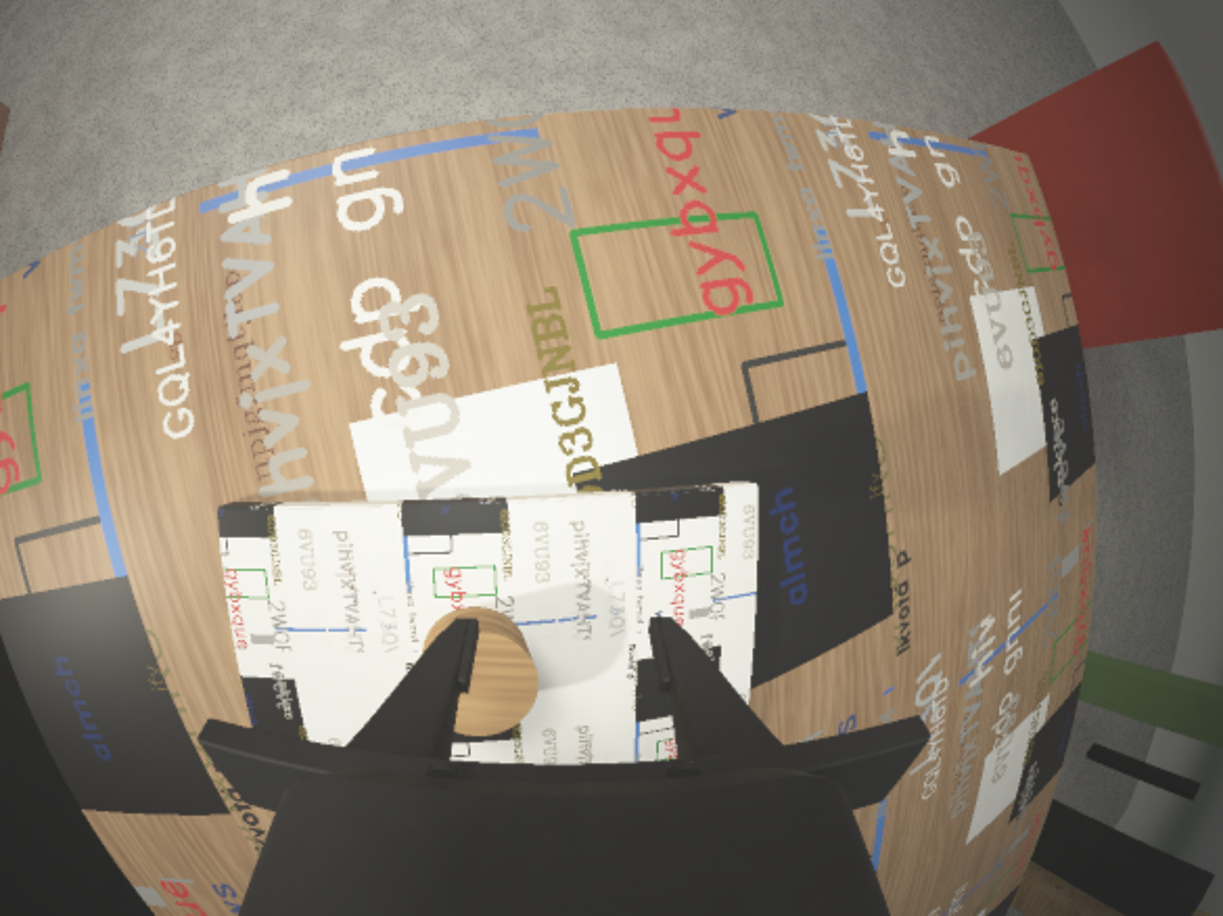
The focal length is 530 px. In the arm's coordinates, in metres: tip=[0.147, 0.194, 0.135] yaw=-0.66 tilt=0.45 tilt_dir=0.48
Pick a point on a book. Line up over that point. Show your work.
Book: pixel (517, 559)
Going straight down, the gripper lands at: (519, 552)
Error right in the picture ≈ -0.001 m
Error up in the picture ≈ -0.002 m
Picture right, in the arm's axes = (cos(yaw), sin(yaw)) = (cos(-0.66), sin(-0.66)) = (0.790, -0.613)
Picture up, in the arm's axes = (-sin(yaw), cos(yaw)) = (0.613, 0.790)
Move = error right × picture right + error up × picture up = -0.001 × (0.790, -0.613) + (-0.002) × (0.613, 0.790) = (-0.002, -0.001) m
Target = tip + move = (0.147, 0.194) + (-0.002, -0.001) = (0.145, 0.193) m
Length of the move = √((-0.002)² + (-0.001)²) = 0.002 m
Lined up to begin with (within 0.02 m)? 0.002 < 0.02, so yes
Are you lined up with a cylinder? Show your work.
Cylinder: pixel (494, 674)
Going straight down, the gripper lands at: (519, 552)
Error right in the picture ≈ -0.013 m
Error up in the picture ≈ -0.035 m
Picture right, in the arm's axes = (cos(yaw), sin(yaw)) = (cos(-0.66), sin(-0.66)) = (0.790, -0.613)
Picture up, in the arm's axes = (-sin(yaw), cos(yaw)) = (0.613, 0.790)
Move = error right × picture right + error up × picture up = -0.013 × (0.790, -0.613) + (-0.035) × (0.613, 0.790) = (-0.032, -0.020) m
Target = tip + move = (0.147, 0.194) + (-0.032, -0.020) = (0.115, 0.174) m
Length of the move = √((-0.032)² + (-0.020)²) = 0.038 m
Lined up (within 0.02 m)? 0.038 ≥ 0.02, so no
